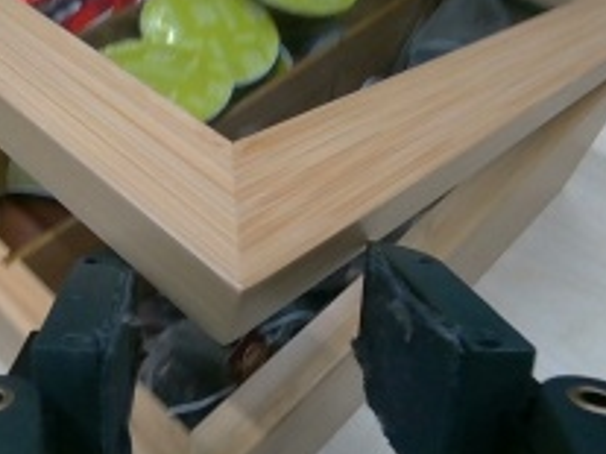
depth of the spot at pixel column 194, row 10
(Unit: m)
About 0.239 metres

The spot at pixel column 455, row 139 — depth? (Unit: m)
About 0.138 metres

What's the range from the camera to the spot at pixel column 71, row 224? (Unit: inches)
About 6.6 inches

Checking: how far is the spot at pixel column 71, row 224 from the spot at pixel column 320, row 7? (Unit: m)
About 0.137 metres

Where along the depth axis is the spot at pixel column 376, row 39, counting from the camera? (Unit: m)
About 0.250 metres

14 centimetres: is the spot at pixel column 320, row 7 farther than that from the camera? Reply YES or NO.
YES

